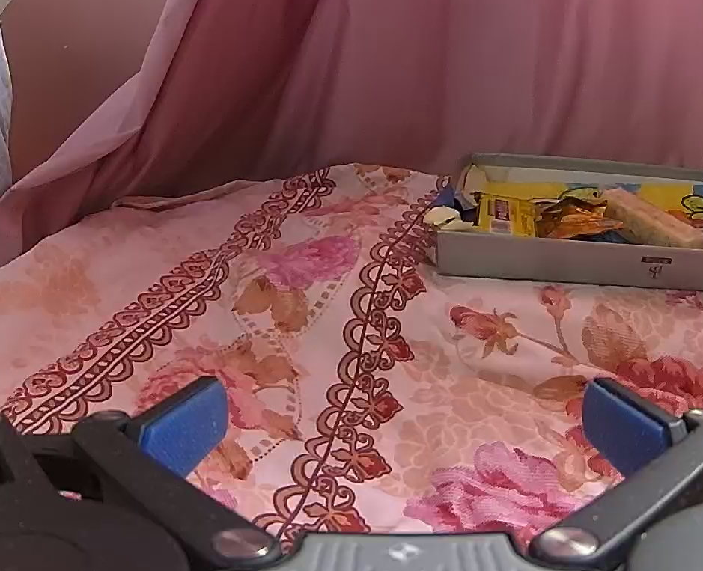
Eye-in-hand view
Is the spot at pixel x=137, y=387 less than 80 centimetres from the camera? Yes.
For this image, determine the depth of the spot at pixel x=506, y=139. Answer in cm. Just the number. 73.2
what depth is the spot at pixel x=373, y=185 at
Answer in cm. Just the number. 62.3
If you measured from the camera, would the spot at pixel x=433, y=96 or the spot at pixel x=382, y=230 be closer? spot at pixel x=382, y=230
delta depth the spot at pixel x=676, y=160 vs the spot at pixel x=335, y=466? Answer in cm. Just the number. 37.8
